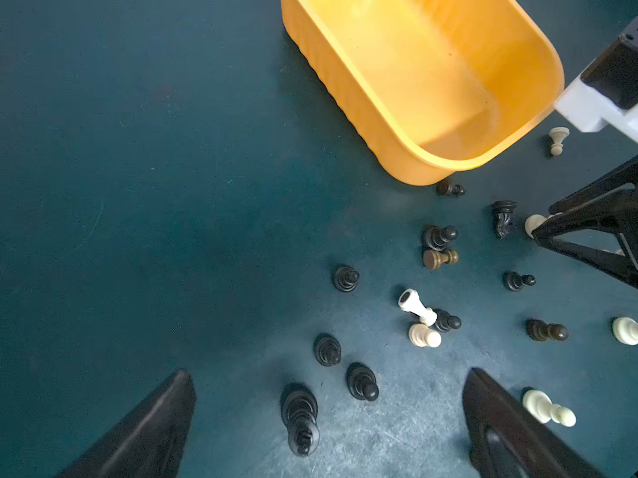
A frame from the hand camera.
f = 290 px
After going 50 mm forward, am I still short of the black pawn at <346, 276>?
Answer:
Yes.
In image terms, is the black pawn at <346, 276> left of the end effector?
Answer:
No.
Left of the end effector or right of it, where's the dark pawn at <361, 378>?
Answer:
Right for the dark pawn at <361, 378>.
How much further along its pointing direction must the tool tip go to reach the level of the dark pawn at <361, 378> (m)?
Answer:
I'd say 0.076 m.
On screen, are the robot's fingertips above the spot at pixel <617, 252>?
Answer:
No.
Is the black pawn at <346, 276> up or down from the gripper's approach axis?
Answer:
Shift down.
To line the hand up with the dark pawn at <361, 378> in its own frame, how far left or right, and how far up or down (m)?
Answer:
It's 0.024 m to the right and 0.093 m down in the gripper's frame.
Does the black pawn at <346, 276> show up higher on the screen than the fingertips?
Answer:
Yes.
